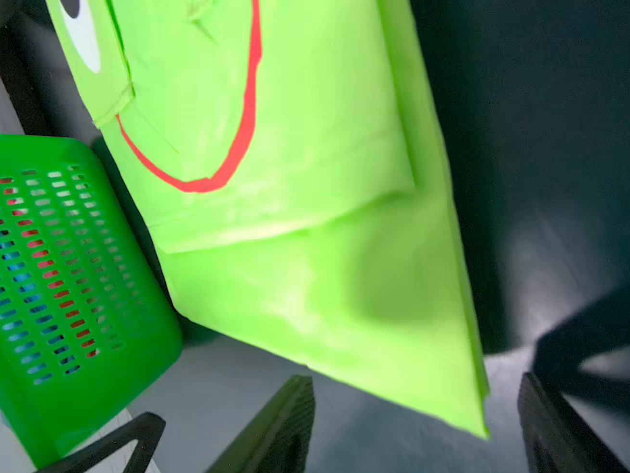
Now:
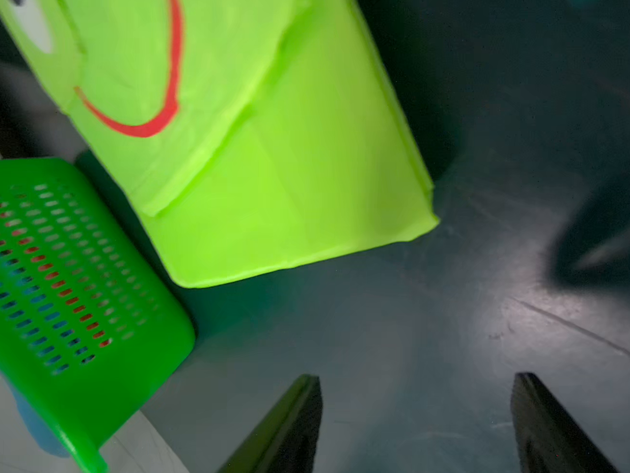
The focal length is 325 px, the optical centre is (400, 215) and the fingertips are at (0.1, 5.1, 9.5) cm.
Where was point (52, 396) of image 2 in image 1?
[28, 408]
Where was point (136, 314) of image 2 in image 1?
[129, 325]
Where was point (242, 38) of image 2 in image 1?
[317, 182]
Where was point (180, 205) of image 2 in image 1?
[199, 256]
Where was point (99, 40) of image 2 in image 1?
[153, 94]
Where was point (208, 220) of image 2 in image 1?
[227, 283]
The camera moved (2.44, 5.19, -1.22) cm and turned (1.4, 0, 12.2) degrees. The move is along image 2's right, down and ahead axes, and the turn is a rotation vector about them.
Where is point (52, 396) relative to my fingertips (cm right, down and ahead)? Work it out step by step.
Same point in image 1: (28, 408)
Lens distortion: small
Without the rotation = (28, 408) rotated by (-1.4, 0, -12.2) degrees = (72, 495)
Parallax in y = 495 - 396 = 99 px
Pixels from centre = 495 - 215 = 280 px
Depth = (focal length * move down - pixels from centre * move ahead) / parallax = (325 * 5.19 - 280 * (-1.22)) / 99 = (1686.75 - (-341.6)) / 99 = 2028.35 / 99 = 20.5 cm
Right of the camera ~ -22.1 cm
Down from the camera ~ 10.7 cm
From the fingertips = (right, down, depth) - fingertips = (-22.1, 10.7, 20.5) - (0.1, 5.1, 9.5) = (-22.2, 5.6, 11.0) cm
Between the fingers? no
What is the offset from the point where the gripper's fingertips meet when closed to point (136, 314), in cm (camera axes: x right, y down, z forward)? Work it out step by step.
Same point in image 1: (129, 325)
Lens distortion: small
Without the rotation = (129, 325) rotated by (-1.4, 0, -12.2) degrees = (157, 389)
Parallax in y = 389 - 314 = 75 px
Pixels from centre = 389 - 215 = 174 px
Depth = (focal length * move down - pixels from centre * move ahead) / parallax = (325 * 5.19 - 174 * (-1.22)) / 75 = (1686.75 - (-212.28)) / 75 = 1899.03 / 75 = 25.3 cm
Right of the camera ~ -20.7 cm
Down from the camera ~ 7.2 cm
From the fingertips = (right, down, depth) - fingertips = (-20.7, 7.2, 25.3) - (0.1, 5.1, 9.5) = (-20.8, 2.1, 15.8) cm
Between the fingers? no
